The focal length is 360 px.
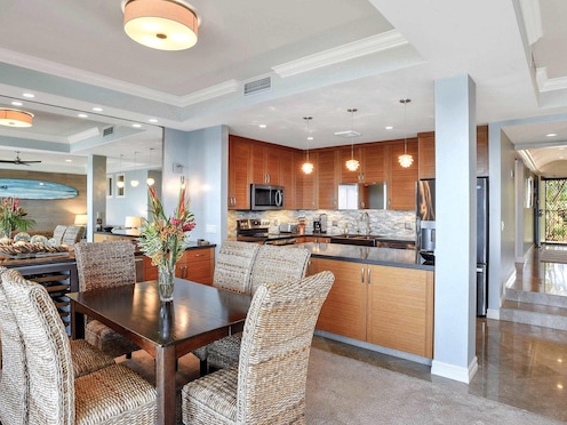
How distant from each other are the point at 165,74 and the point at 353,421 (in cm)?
349

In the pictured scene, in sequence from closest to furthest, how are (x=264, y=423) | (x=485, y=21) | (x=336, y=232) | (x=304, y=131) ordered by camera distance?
1. (x=264, y=423)
2. (x=485, y=21)
3. (x=304, y=131)
4. (x=336, y=232)

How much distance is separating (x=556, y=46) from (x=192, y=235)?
4.58m

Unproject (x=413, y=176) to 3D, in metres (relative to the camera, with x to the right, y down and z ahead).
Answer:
(2.10, -0.58, 5.73)

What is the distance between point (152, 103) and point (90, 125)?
89.8 inches

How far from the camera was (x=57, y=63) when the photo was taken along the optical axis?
132 inches

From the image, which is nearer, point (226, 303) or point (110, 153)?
point (226, 303)

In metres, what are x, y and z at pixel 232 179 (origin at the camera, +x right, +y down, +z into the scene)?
(-0.79, -0.51, 5.52)

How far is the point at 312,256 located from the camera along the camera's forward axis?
3801 mm

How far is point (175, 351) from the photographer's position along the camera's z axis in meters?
1.69

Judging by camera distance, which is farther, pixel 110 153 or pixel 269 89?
pixel 110 153

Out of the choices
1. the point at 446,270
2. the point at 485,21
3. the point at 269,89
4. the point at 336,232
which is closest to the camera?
the point at 485,21

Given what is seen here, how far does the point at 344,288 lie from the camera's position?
11.7 feet

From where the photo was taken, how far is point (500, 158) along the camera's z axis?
14.9ft

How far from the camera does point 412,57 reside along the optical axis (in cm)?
268

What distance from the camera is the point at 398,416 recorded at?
7.79ft

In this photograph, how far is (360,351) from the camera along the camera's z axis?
136 inches

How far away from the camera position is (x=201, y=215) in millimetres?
5117

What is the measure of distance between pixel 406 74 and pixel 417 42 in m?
0.58

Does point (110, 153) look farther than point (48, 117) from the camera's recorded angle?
Yes

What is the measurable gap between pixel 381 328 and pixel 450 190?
1.42 metres

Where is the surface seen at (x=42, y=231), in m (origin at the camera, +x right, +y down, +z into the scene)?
(-6.30, 0.49, 9.42)

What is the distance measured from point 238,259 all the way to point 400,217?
162 inches
